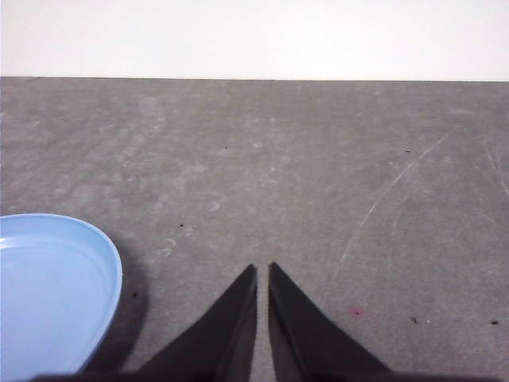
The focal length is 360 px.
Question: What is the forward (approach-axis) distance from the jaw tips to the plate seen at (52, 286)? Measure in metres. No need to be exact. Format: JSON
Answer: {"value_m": 0.12}

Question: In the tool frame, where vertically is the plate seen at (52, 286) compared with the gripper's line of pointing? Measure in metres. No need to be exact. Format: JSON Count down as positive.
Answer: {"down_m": 0.09}

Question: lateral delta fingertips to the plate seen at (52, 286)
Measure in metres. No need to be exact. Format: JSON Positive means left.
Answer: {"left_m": 0.15}

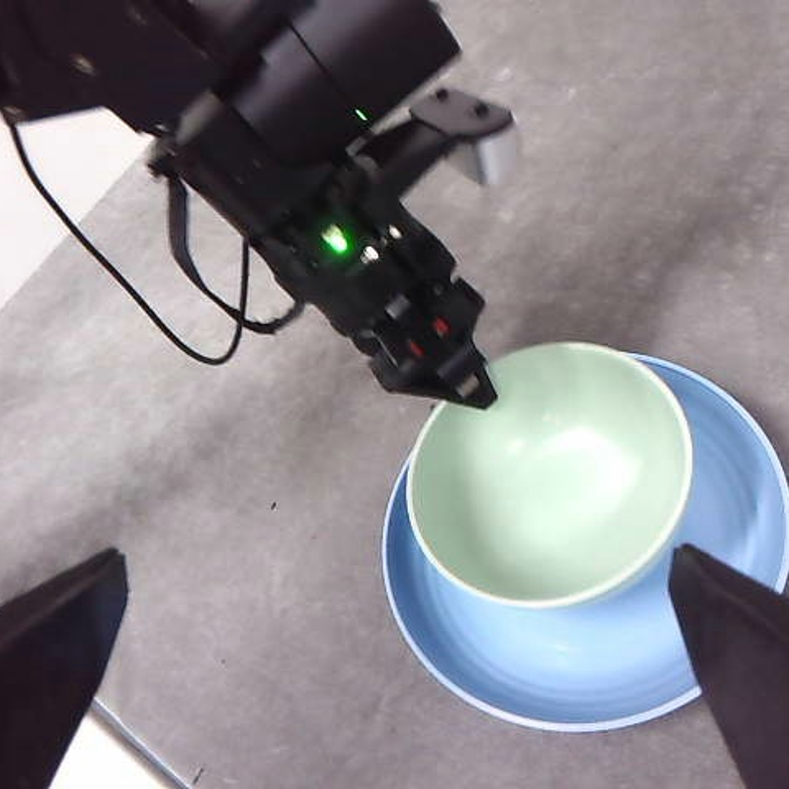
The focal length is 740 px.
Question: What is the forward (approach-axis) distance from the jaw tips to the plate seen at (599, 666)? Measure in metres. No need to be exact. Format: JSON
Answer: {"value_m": 0.17}

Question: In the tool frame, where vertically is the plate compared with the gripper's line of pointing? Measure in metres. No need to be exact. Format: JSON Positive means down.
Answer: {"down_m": 0.17}

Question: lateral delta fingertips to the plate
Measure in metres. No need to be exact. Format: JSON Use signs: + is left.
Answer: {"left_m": -0.09}

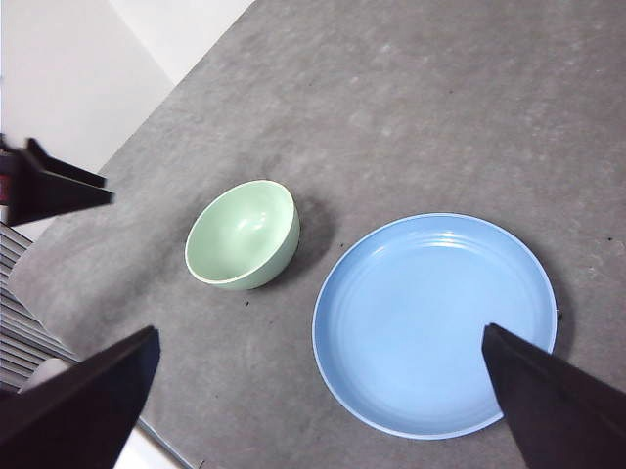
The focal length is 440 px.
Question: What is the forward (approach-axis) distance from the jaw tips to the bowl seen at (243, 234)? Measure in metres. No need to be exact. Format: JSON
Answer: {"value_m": 0.40}

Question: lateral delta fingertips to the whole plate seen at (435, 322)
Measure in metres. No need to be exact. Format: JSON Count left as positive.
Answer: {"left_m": -0.10}

